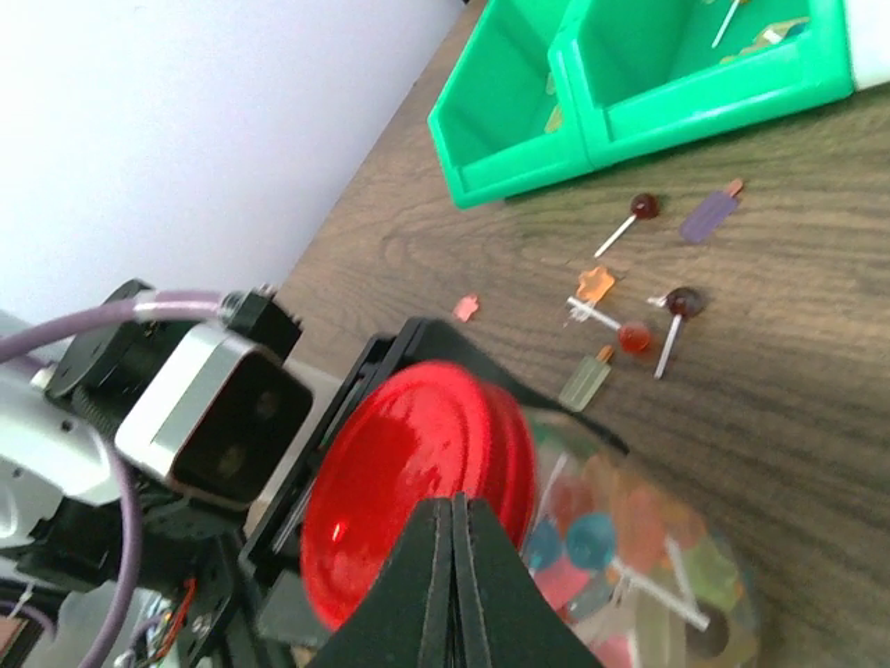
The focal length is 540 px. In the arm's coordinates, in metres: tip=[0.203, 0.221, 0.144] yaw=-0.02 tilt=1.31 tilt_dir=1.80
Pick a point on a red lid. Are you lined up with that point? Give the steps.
Red lid: at (440, 432)
Where the gripper would land if lowered vertically: (633, 616)
Error right in the image ≈ -0.008 m
Error up in the image ≈ 0.026 m
Image right, in the arm's axes = (cos(yaw), sin(yaw)) = (cos(-0.02), sin(-0.02)) = (1.000, -0.020)
Image up, in the arm's axes = (-sin(yaw), cos(yaw)) = (0.020, 1.000)
Move = error right × image right + error up × image up = -0.008 × (1.000, -0.020) + 0.026 × (0.020, 1.000) = (-0.007, 0.026) m
New position = tip + move = (0.203, 0.221) + (-0.007, 0.026) = (0.196, 0.247) m
Length of the move = √((-0.007)² + 0.026²) = 0.027 m
Lined up (within 0.02 m)? 0.027 ≥ 0.02, so no
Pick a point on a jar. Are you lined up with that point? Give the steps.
Jar: at (626, 562)
Where the gripper would land if lowered vertically: (633, 616)
Error right in the image ≈ 0.003 m
Error up in the image ≈ 0.010 m
Image right, in the arm's axes = (cos(yaw), sin(yaw)) = (cos(-0.02), sin(-0.02)) = (1.000, -0.020)
Image up, in the arm's axes = (-sin(yaw), cos(yaw)) = (0.020, 1.000)
Move = error right × image right + error up × image up = 0.003 × (1.000, -0.020) + 0.010 × (0.020, 1.000) = (0.003, 0.010) m
New position = tip + move = (0.203, 0.221) + (0.003, 0.010) = (0.206, 0.231) m
Length of the move = √(0.003² + 0.010²) = 0.010 m
Lined up (within 0.02 m)? 0.010 < 0.02, so yes
